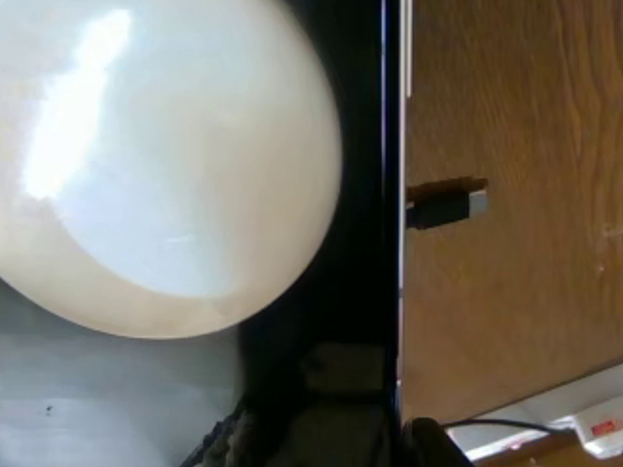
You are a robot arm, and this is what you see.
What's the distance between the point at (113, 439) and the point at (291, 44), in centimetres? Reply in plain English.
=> 6.6 centimetres or so.
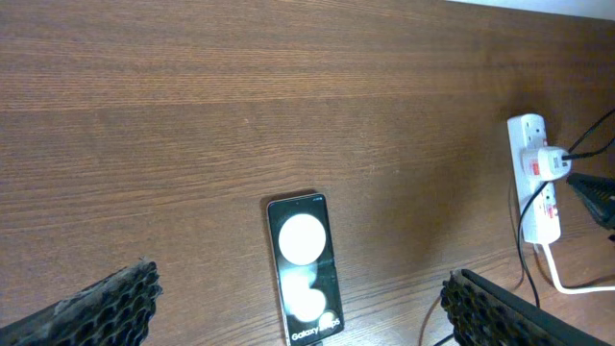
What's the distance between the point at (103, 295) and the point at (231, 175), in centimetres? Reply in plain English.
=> 26.6 centimetres or so.
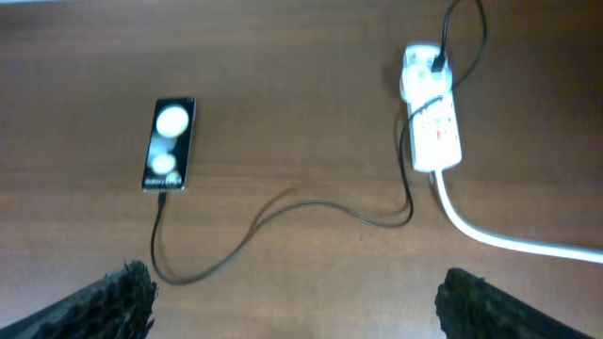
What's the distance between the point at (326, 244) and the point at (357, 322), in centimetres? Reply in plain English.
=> 10.6 centimetres or so.
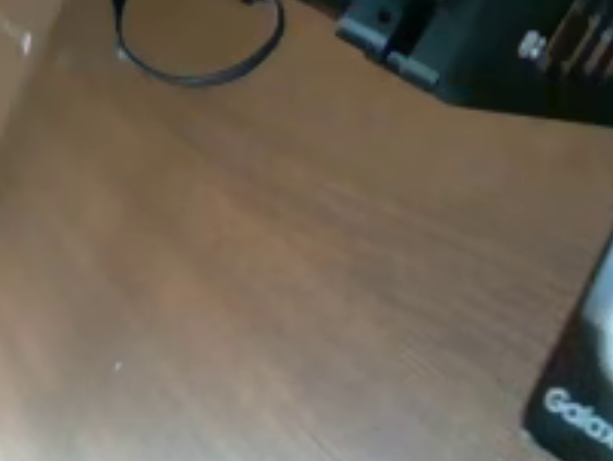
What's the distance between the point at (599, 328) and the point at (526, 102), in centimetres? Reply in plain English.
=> 9.9 centimetres or so.
